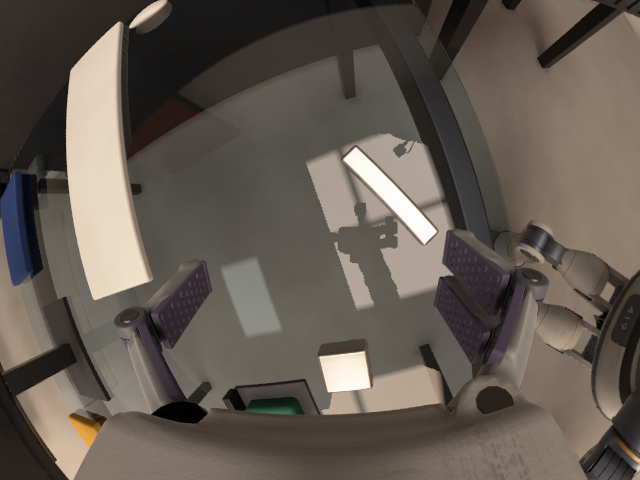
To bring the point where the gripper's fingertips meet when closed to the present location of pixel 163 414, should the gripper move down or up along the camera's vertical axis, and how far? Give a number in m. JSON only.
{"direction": "down", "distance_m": 0.023}

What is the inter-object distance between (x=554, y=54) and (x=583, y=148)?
0.477 meters

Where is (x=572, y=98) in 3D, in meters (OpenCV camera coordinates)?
(1.275, -0.714, 0.760)

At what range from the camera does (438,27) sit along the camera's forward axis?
0.845m

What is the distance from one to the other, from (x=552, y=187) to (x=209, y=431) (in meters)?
1.362

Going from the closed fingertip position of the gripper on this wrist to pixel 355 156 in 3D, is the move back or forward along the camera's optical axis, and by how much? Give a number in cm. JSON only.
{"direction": "forward", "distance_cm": 13.7}

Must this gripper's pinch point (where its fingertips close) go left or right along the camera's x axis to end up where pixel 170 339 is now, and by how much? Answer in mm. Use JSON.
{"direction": "left", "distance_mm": 62}

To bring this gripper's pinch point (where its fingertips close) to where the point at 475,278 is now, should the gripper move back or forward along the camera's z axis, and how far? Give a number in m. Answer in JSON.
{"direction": "back", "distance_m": 0.036}

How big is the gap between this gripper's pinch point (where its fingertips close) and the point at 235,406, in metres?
0.296

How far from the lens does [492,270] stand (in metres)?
0.082

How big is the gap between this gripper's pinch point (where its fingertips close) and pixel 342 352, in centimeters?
15.1

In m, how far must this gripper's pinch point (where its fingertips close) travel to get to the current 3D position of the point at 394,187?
0.169

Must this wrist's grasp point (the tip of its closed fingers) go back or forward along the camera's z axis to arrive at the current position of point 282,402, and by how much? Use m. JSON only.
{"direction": "forward", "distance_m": 0.171}

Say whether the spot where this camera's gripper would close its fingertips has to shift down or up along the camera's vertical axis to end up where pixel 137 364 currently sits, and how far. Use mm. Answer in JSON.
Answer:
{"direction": "down", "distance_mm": 22}

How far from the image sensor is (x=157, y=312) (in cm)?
8.4

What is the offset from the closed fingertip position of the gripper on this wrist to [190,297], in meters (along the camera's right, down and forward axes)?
(-0.061, 0.009, -0.021)

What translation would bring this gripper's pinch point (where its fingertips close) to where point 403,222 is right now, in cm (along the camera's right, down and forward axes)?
(8.5, -3.5, 13.8)

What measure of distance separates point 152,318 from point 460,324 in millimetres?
129

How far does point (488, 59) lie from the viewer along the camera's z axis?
82.8 cm

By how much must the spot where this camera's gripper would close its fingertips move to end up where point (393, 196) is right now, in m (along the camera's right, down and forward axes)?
(0.074, -0.062, 0.135)
